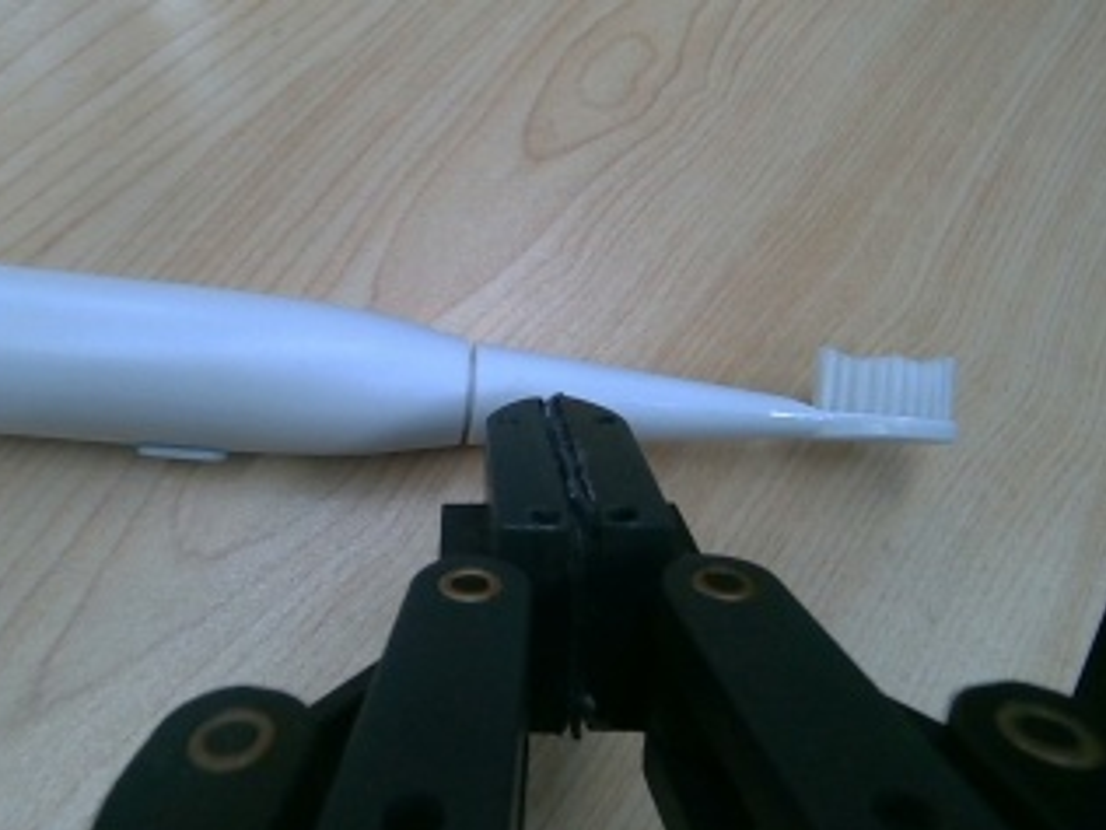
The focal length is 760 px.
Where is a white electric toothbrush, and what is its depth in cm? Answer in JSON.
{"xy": [253, 358], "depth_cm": 10.9}
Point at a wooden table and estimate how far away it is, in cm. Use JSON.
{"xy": [862, 159], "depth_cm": 16.2}
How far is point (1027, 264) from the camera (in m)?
0.156
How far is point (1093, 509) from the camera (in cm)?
13.7
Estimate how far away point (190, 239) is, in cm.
13.7
